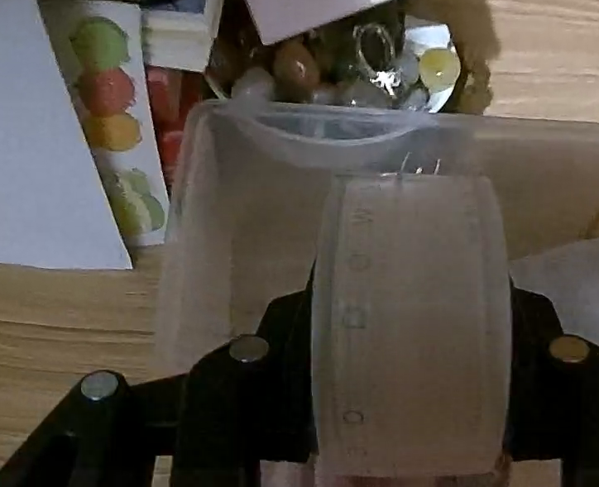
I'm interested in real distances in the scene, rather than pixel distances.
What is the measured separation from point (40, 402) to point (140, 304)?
0.06m

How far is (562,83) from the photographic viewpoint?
28.2 centimetres

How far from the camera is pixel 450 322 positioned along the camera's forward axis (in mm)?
81

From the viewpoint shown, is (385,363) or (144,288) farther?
(144,288)

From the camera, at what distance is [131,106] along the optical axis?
0.15m

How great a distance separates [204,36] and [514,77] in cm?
21.8

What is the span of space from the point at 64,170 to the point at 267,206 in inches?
3.55

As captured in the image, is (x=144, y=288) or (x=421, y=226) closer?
(x=421, y=226)

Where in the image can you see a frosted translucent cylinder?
(412,250)

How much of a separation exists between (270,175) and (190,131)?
2.48 inches

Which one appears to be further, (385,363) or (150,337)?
(150,337)

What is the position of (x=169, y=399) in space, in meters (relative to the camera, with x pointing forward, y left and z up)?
(0.090, 0.025, -0.030)

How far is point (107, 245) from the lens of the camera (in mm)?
189

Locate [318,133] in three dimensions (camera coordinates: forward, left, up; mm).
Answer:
(165, -6, 36)

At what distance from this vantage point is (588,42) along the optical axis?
26.8cm

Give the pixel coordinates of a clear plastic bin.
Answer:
(577,131)

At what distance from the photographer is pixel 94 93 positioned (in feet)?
0.47

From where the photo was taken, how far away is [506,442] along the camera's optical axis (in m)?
0.08

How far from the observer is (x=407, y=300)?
81mm
